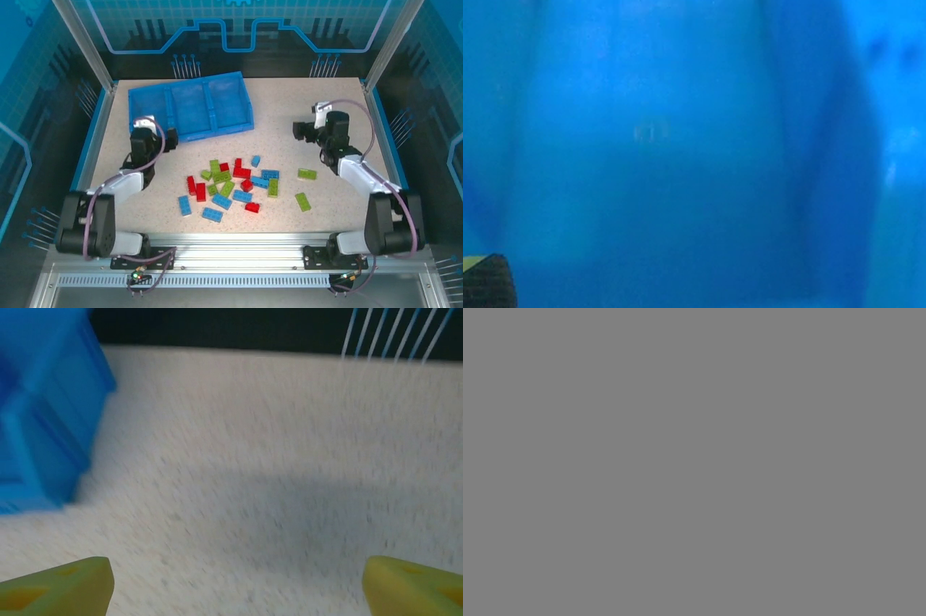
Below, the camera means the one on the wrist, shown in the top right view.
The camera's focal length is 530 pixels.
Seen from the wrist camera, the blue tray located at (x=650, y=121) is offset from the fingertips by 5.6 centimeters left.
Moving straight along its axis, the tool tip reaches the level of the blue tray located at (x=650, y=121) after 15.4 centimeters.
